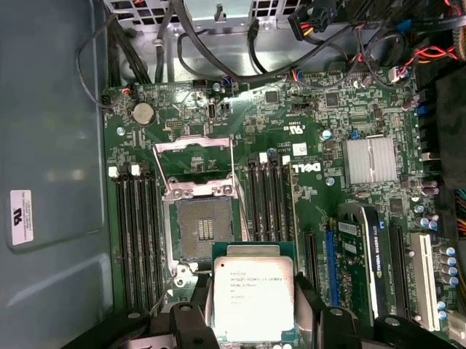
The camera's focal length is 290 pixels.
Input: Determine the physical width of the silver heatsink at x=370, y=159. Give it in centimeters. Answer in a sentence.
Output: In reality, the silver heatsink at x=370, y=159 is 4.4 centimeters wide.
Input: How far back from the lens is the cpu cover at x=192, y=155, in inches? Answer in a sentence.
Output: The camera sees the cpu cover at x=192, y=155 at a depth of 10.8 inches.
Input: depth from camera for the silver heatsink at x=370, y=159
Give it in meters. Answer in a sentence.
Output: Seen from the camera, the silver heatsink at x=370, y=159 lies at a depth of 0.265 meters.
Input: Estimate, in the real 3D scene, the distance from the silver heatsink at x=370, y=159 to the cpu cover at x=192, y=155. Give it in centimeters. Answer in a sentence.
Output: The cpu cover at x=192, y=155 lies at a distance from the silver heatsink at x=370, y=159 of about 16.5 centimeters.
